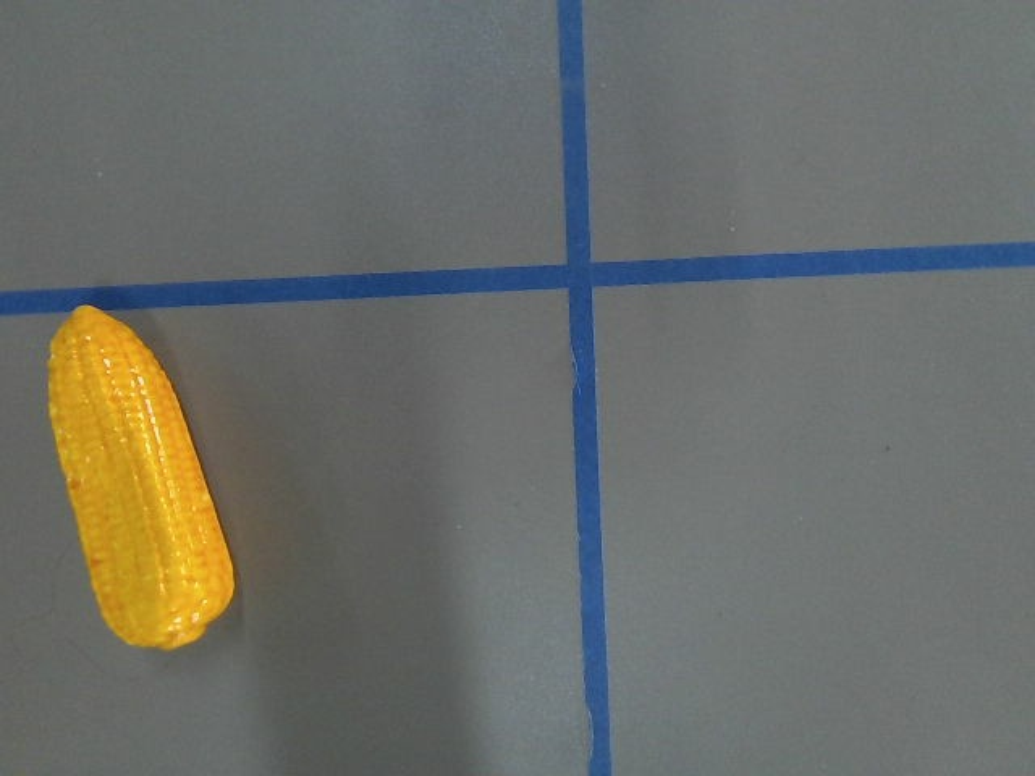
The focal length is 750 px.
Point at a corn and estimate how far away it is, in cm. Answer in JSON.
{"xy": [156, 553], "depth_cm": 27.7}
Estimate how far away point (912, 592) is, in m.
0.317
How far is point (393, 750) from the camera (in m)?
0.322
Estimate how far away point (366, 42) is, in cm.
30.7
